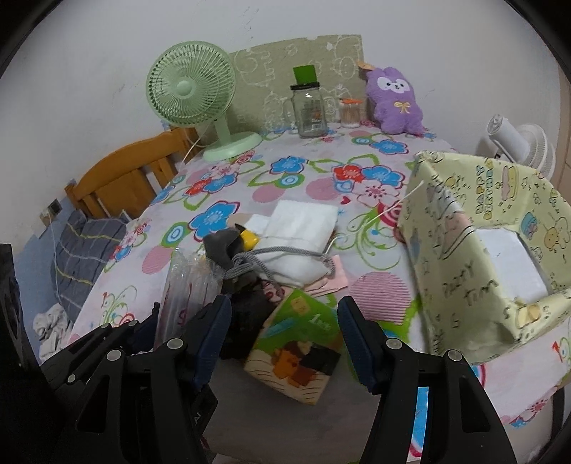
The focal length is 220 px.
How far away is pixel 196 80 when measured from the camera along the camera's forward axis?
33.3 cm

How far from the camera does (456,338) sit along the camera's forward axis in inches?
3.46

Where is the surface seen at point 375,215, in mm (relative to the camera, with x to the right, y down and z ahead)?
(113, -36, 252)

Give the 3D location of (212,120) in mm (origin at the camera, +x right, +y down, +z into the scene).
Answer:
(-166, -292, 437)

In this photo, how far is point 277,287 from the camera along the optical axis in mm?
174

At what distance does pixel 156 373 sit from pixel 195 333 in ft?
0.086

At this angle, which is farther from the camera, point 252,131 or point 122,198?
point 122,198

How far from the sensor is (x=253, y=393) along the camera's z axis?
14.0 centimetres

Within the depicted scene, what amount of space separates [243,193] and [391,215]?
233mm

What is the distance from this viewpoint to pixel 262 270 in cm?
17.9

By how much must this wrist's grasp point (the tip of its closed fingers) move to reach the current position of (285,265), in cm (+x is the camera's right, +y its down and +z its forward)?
(0.0, -2.0, 4.6)

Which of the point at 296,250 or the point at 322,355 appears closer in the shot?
the point at 322,355

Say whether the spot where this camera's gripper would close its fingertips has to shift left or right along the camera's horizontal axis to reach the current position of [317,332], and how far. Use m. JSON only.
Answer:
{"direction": "right", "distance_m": 0.022}

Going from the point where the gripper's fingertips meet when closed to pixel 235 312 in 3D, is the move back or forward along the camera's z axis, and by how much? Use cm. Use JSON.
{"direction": "forward", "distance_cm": 2.0}

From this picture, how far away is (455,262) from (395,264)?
0.334 feet

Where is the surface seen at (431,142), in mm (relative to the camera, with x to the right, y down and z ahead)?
(348, -242, 391)

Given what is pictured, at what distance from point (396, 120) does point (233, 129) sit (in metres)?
0.486

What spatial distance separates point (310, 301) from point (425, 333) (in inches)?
4.06

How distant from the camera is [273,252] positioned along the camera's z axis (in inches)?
7.22

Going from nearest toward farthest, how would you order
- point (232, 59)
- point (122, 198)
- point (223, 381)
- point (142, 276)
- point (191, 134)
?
point (223, 381) → point (142, 276) → point (232, 59) → point (191, 134) → point (122, 198)

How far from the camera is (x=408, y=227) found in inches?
7.25

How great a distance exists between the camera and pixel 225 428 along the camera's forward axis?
12.0 centimetres

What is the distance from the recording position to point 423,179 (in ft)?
0.447

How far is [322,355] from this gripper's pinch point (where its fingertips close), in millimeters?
44

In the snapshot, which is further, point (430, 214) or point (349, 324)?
point (430, 214)

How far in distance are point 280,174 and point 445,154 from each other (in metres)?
0.283

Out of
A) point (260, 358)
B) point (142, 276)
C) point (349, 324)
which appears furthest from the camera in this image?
point (142, 276)
